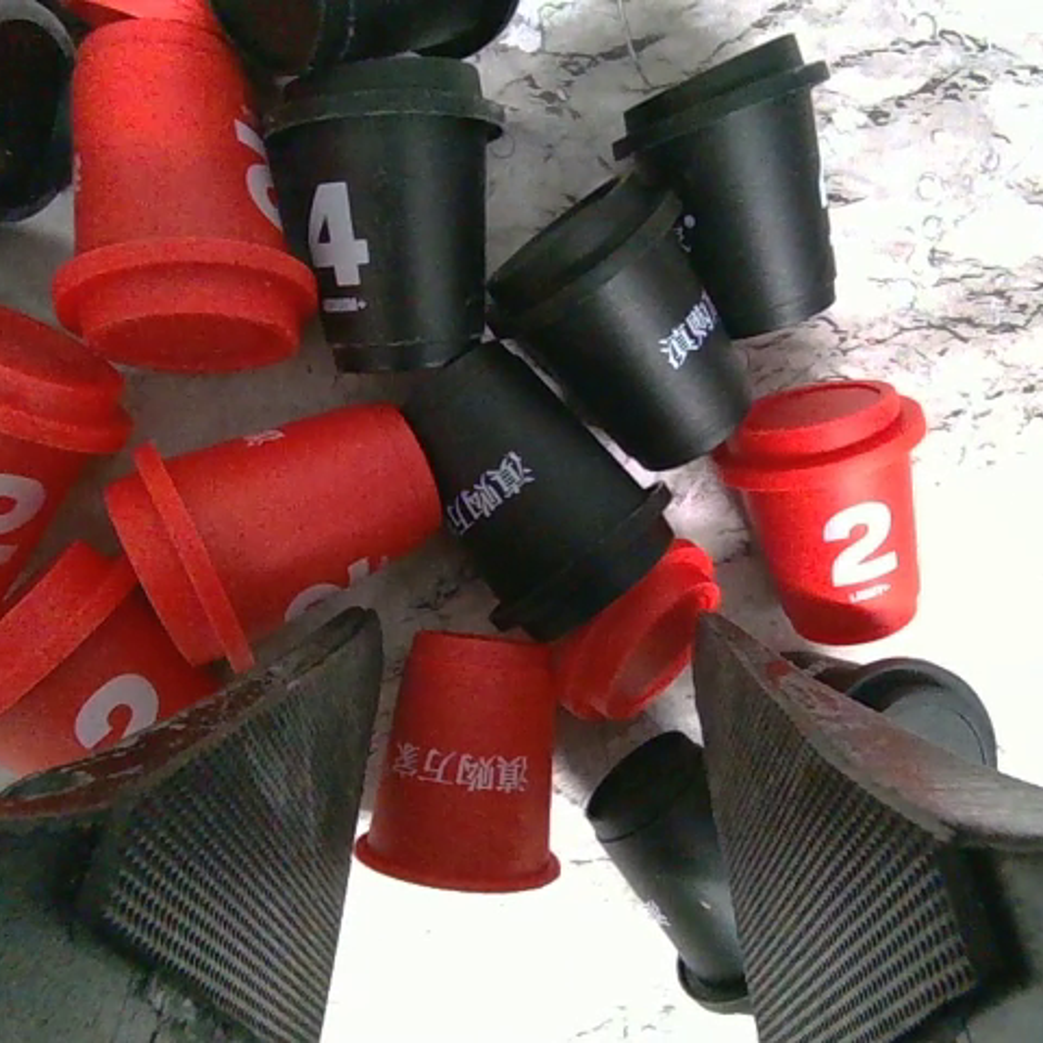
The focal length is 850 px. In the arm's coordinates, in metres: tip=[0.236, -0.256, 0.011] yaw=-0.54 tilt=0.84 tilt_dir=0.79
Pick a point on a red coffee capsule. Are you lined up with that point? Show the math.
Red coffee capsule: pixel (815, 457)
Where the gripper would land if it went straight down: (506, 626)
Gap right in the picture ≈ 0.048 m
Gap up in the picture ≈ 0.030 m
Picture right, in the arm's axes = (cos(yaw), sin(yaw)) = (cos(-0.54), sin(-0.54)) = (0.858, -0.514)
Picture up, in the arm's axes = (-sin(yaw), cos(yaw)) = (0.514, 0.858)
Move = gap right × picture right + gap up × picture up = 0.048 × (0.858, -0.514) + 0.030 × (0.514, 0.858) = (0.057, 0.001) m
New position = tip + move = (0.236, -0.256) + (0.057, 0.001) = (0.293, -0.255) m
Length of the move = √(0.057² + 0.001²) = 0.057 m
Lined up (within 0.02 m)? 0.057 ≥ 0.02, so no
